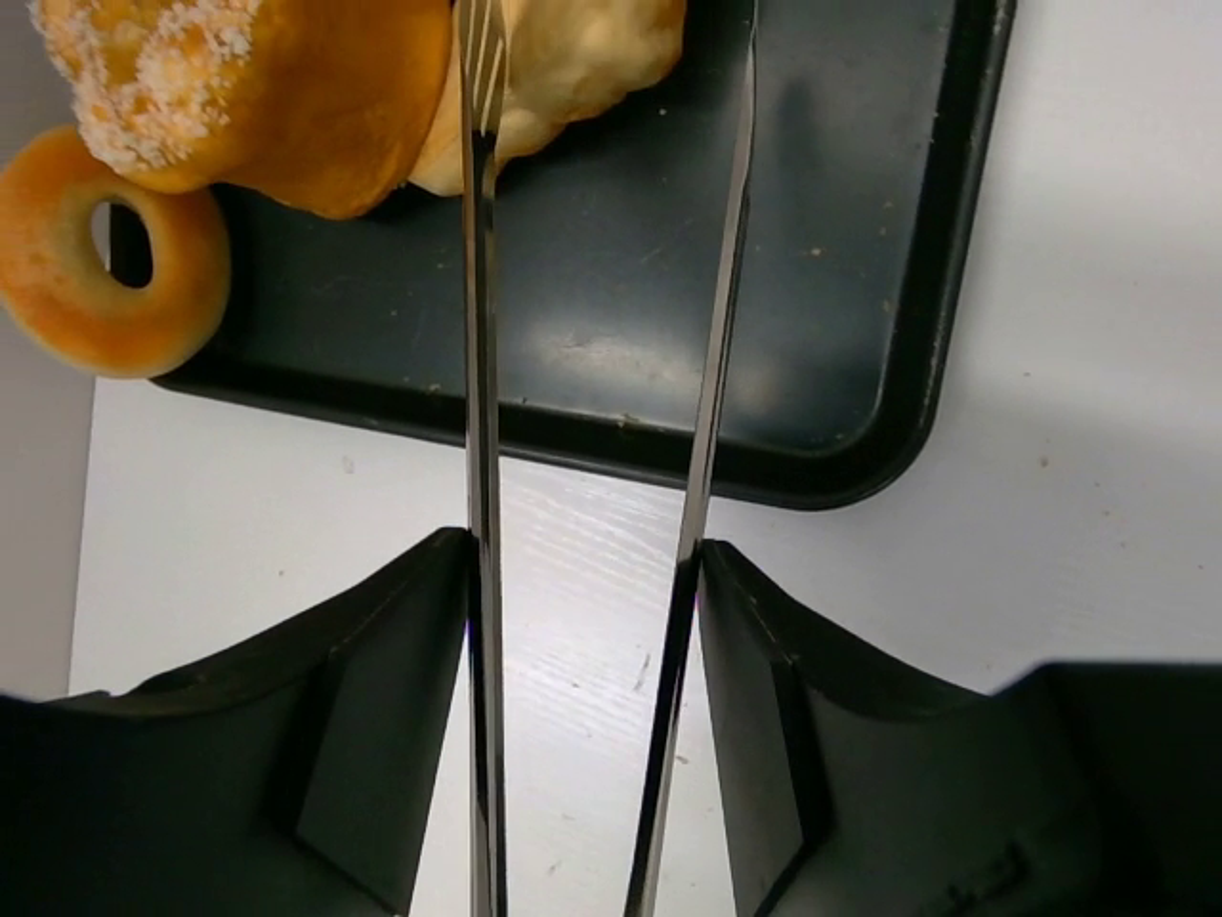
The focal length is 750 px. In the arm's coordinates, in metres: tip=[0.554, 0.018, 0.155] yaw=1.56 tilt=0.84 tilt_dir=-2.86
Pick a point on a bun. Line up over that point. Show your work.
Bun: pixel (249, 88)
Spot straight below the gripper: (700, 485)
Gap right in the picture ≈ -0.113 m
Gap up in the picture ≈ 0.116 m
Picture right, in the arm's axes = (cos(yaw), sin(yaw)) = (cos(1.56), sin(1.56)) = (0.011, 1.000)
Picture up, in the arm's axes = (-sin(yaw), cos(yaw)) = (-1.000, 0.011)
Move = gap right * picture right + gap up * picture up = -0.113 * (0.011, 1.000) + 0.116 * (-1.000, 0.011) = (-0.117, -0.112) m
Target = tip + move = (0.554, 0.018) + (-0.117, -0.112) = (0.437, -0.094) m
Distance to move = sqrt((-0.117)^2 + (-0.112)^2) = 0.162 m
Lined up before moving (within 0.02 m)? 0.162 >= 0.02, so no
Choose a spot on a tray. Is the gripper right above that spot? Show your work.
Tray: pixel (802, 289)
Spot straight below the gripper: (700, 485)
Gap right in the picture ≈ 0.032 m
Gap up in the picture ≈ 0.068 m
Picture right, in the arm's axes = (cos(yaw), sin(yaw)) = (cos(1.56), sin(1.56)) = (0.011, 1.000)
Picture up, in the arm's axes = (-sin(yaw), cos(yaw)) = (-1.000, 0.011)
Move = gap right * picture right + gap up * picture up = 0.032 * (0.011, 1.000) + 0.068 * (-1.000, 0.011) = (-0.068, 0.033) m
Target = tip + move = (0.554, 0.018) + (-0.068, 0.033) = (0.486, 0.051) m
Distance to move = sqrt((-0.068)^2 + 0.033^2) = 0.076 m
Lined up (within 0.02 m)? 0.076 >= 0.02, so no
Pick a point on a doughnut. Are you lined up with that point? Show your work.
Doughnut: pixel (107, 277)
Spot straight below the gripper: (700, 485)
Gap right in the picture ≈ -0.230 m
Gap up in the picture ≈ 0.077 m
Picture right, in the arm's axes = (cos(yaw), sin(yaw)) = (cos(1.56), sin(1.56)) = (0.011, 1.000)
Picture up, in the arm's axes = (-sin(yaw), cos(yaw)) = (-1.000, 0.011)
Move = gap right * picture right + gap up * picture up = -0.230 * (0.011, 1.000) + 0.077 * (-1.000, 0.011) = (-0.080, -0.229) m
Target = tip + move = (0.554, 0.018) + (-0.080, -0.229) = (0.474, -0.211) m
Distance to move = sqrt((-0.080)^2 + (-0.229)^2) = 0.243 m
Lined up (within 0.02 m)? 0.243 >= 0.02, so no
